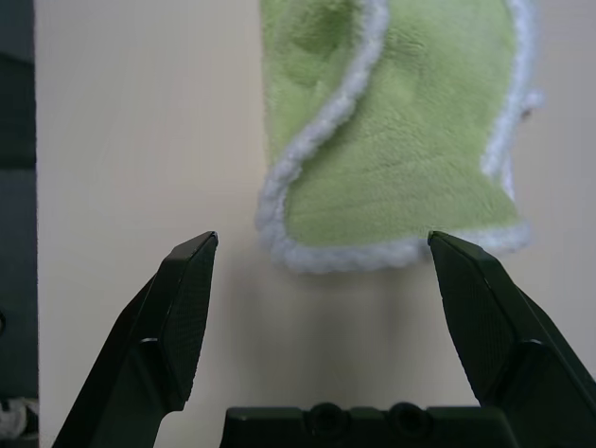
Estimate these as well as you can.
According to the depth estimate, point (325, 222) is 18 cm from the camera.
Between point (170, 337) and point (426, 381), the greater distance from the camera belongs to point (426, 381).
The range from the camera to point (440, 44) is 17 cm.
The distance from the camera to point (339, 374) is 23 cm.
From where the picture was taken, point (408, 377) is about 23 cm away.
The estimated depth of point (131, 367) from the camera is 8 cm.
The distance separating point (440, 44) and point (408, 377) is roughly 19 cm.
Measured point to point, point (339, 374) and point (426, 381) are 5 cm apart.
